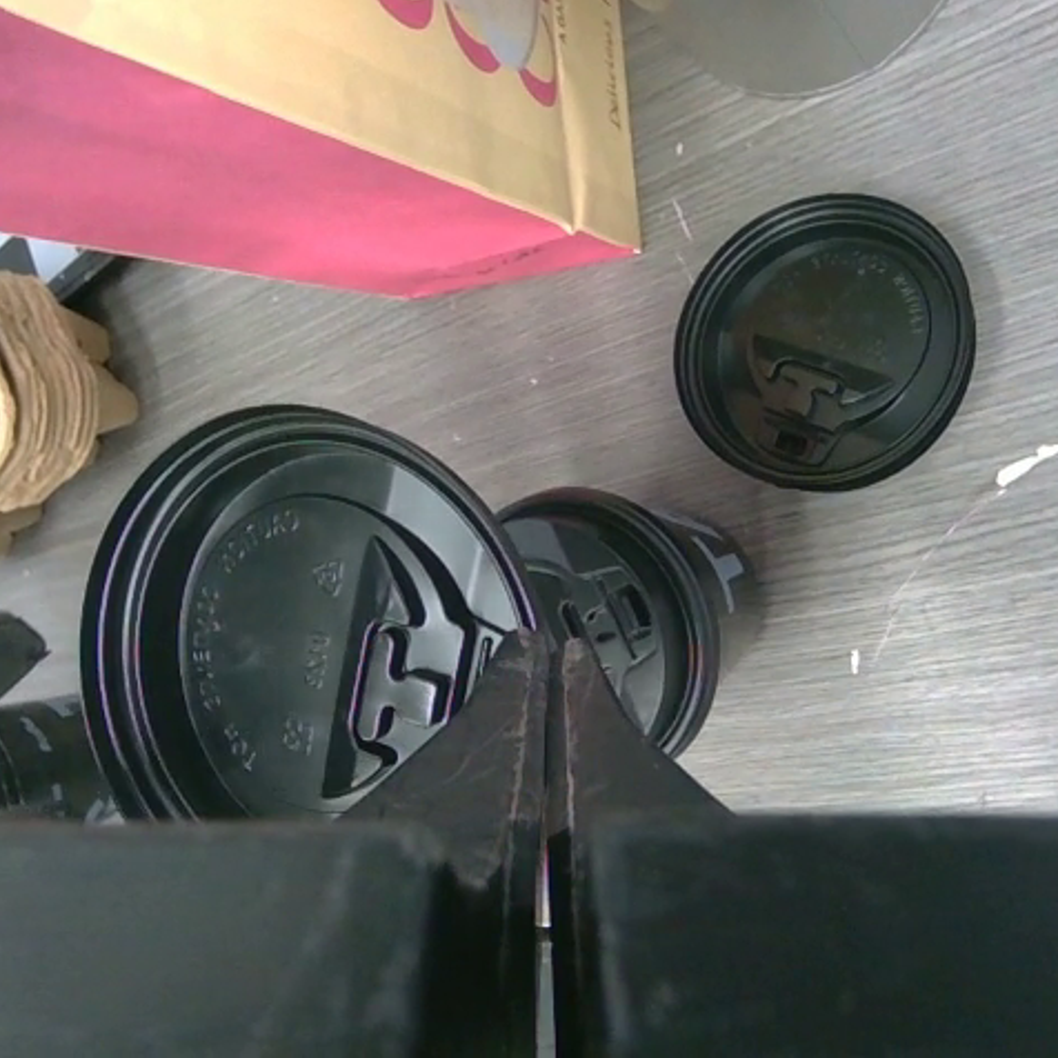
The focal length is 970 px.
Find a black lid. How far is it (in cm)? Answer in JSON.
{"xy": [825, 325], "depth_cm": 30.5}
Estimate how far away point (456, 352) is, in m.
0.41
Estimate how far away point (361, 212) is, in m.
0.27
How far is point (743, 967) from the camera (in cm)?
3.1
